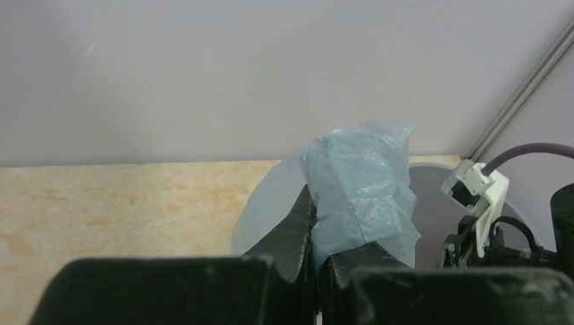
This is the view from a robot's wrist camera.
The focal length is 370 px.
> Length of the straight line joining the spot at 375,3 and the spot at 247,146 in m? Format: JSON
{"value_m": 0.391}
> Who's closer to the camera, the spot at 276,131 or the spot at 307,64? Format: JSON
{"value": "spot at 307,64"}
> Is the spot at 356,68 more than 1.4 m from where the picture was taken? Format: JSON
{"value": false}
> So how far away from us is the spot at 146,307 in this picture in m? Format: JSON
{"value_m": 0.033}
> Which is at a greater distance from the camera, the spot at 247,146 or the spot at 375,3? Format: JSON
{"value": "spot at 247,146"}
> How far back from the lens is the spot at 27,162 in m? Format: JSON
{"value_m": 0.711}
> Between the spot at 27,162 and the spot at 307,64, how far is it in m? Format: JSON
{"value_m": 0.541}
